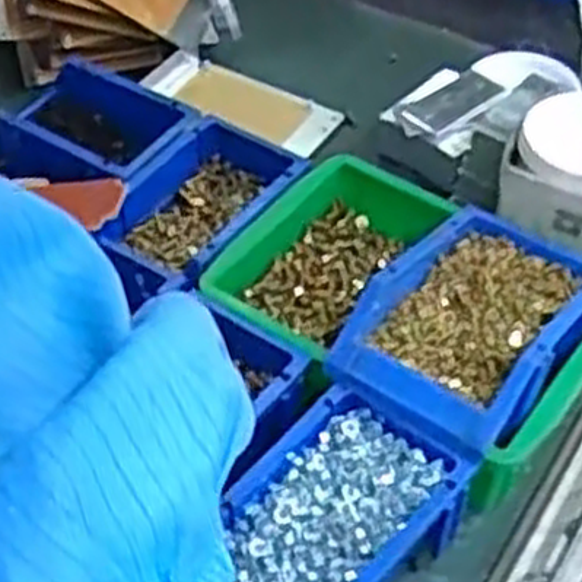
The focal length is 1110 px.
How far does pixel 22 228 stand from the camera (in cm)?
25.2

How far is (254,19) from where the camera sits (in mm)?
1053

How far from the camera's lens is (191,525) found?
22.2 cm

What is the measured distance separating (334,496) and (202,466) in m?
0.44

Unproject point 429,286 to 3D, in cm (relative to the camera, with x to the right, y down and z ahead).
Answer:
(9.0, -0.3, 73.4)

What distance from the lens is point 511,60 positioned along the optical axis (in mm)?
998

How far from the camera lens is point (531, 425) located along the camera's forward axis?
67.4 centimetres

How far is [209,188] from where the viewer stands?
2.762 feet

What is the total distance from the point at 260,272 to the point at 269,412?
0.14 meters

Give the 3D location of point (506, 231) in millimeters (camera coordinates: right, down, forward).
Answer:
(147, -41, 771)

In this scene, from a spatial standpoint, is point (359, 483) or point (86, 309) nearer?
point (86, 309)

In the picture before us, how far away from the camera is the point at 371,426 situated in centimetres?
67.7

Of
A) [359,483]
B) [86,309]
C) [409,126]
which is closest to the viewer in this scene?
[86,309]

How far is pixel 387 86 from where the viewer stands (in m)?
1.01

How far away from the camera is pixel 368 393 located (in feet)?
2.25

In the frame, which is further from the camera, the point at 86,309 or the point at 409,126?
the point at 409,126

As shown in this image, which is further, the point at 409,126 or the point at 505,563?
the point at 409,126

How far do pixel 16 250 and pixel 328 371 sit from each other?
45.6 centimetres

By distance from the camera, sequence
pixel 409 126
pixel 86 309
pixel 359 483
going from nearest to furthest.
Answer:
pixel 86 309, pixel 359 483, pixel 409 126

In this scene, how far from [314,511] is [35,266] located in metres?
0.43

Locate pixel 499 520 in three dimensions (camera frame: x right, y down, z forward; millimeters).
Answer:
(129, 143, 708)

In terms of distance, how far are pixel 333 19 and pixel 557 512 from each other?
0.54m

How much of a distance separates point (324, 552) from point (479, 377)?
0.488ft
